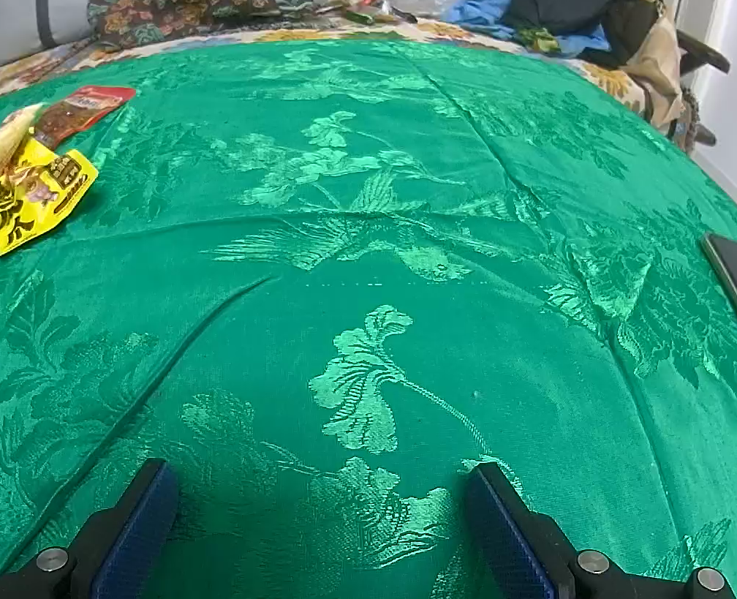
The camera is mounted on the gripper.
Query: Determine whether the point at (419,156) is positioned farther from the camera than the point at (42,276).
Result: Yes.
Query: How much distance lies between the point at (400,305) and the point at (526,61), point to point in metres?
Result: 0.461 m.
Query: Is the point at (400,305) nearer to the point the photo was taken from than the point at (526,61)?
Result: Yes.
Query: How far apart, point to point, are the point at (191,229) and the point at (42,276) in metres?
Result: 0.072 m.
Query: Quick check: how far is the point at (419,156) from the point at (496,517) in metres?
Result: 0.203 m.
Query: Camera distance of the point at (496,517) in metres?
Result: 0.091 m.
